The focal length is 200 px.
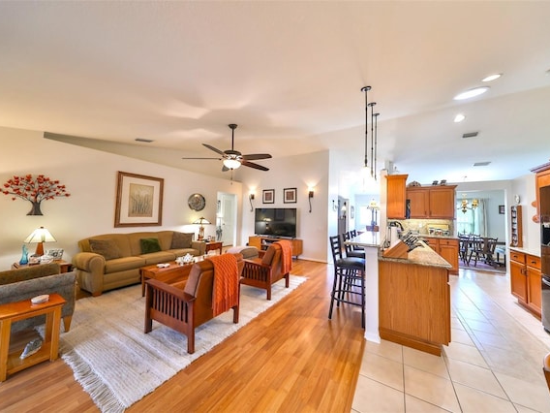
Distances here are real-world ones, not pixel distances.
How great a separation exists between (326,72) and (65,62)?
8.27 ft

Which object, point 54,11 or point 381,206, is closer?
point 54,11

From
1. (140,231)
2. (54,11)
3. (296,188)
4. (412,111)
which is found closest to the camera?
(54,11)

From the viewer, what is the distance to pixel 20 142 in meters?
3.56

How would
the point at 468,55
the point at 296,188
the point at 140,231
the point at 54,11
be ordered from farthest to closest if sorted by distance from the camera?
the point at 296,188 > the point at 140,231 > the point at 468,55 > the point at 54,11

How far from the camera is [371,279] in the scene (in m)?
2.32

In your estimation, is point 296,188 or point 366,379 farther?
point 296,188

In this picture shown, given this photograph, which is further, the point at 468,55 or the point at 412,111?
the point at 412,111

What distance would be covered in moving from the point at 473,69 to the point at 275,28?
232 cm

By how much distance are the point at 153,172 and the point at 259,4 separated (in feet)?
16.3

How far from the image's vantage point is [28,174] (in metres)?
3.61

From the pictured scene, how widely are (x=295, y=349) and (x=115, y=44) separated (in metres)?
3.24

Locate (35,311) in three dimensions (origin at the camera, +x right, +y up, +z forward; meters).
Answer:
(-2.14, -0.94, 1.91)

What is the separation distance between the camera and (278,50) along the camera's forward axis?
1.91 metres

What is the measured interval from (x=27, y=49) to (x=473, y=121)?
20.0 feet

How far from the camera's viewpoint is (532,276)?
107 inches

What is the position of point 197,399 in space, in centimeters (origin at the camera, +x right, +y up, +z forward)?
(-57, -144, 155)

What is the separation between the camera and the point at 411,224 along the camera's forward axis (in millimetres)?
5791

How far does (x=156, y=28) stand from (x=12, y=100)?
242 cm

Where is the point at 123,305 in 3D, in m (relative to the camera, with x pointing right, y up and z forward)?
(-2.18, -1.44, 3.05)

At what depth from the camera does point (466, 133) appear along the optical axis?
4.14 m

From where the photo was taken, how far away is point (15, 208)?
11.6ft

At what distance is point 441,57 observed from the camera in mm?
2032
